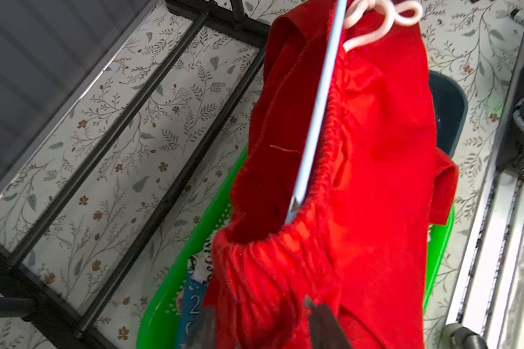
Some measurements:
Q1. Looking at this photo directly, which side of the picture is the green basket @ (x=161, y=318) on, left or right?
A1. Left.

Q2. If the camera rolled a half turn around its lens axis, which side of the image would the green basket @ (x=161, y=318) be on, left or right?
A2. Right.

